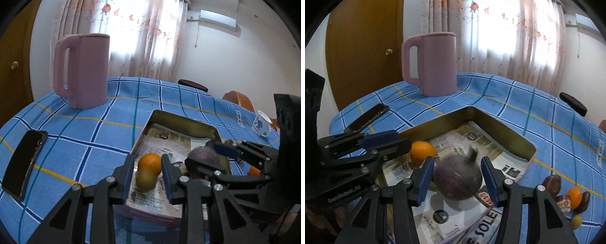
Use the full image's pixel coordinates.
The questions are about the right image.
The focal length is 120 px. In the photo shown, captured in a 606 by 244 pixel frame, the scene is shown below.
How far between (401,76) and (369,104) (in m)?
0.729

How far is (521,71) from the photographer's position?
3.396 feet

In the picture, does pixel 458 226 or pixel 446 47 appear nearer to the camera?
pixel 458 226

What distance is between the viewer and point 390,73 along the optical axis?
0.799m

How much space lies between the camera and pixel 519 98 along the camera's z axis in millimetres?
303

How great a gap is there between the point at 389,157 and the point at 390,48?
1.025 meters

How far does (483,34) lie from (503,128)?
3.468ft

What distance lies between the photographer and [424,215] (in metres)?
0.106

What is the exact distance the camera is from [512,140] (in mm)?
168

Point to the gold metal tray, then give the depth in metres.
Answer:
(502, 129), 0.179 metres

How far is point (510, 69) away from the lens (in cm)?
110.4

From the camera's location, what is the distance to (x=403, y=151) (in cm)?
12.1

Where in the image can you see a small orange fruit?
(575, 195)

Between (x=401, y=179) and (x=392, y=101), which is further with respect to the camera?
(x=392, y=101)

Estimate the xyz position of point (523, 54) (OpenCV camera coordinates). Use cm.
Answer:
(72.7, -82.5, 91.0)

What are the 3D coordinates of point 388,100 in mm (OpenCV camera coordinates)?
(-229, -96, 334)

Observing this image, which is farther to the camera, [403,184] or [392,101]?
[392,101]

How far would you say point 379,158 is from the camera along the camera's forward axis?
86 mm

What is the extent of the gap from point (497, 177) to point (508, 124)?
19.5cm
